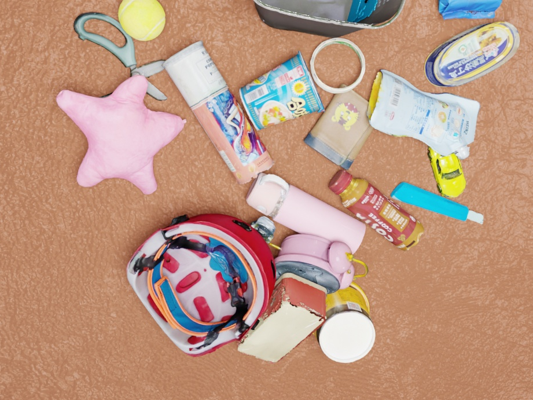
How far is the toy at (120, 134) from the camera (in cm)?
80.8
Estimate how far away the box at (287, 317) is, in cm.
86.9
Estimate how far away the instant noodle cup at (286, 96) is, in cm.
81.4
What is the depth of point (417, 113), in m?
0.839
